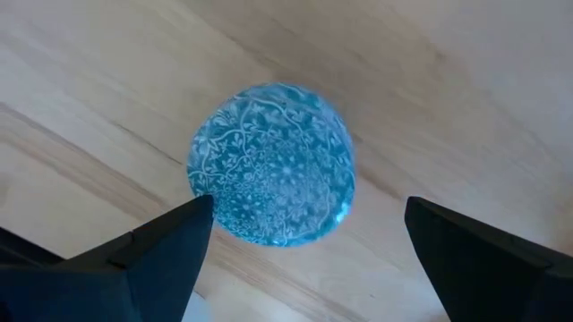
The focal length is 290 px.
Of the patterned ball located at (271,165) and the point at (400,264), the one sitting further away is the point at (400,264).
Of the point at (525,281) and the point at (397,224), the one sitting further away is the point at (397,224).
In this image, the depth of the point at (106,35) is roughly 0.12 metres.
From where the picture was taken, the point at (274,23) is about 0.11 metres away.
From the look of it, the point at (16,38) is 0.13 metres from the camera.
From the look of it, the point at (470,112) is 0.12 metres from the camera.
The 3D distance between the patterned ball located at (271,165) and the point at (106,35) comes to 0.09 metres.
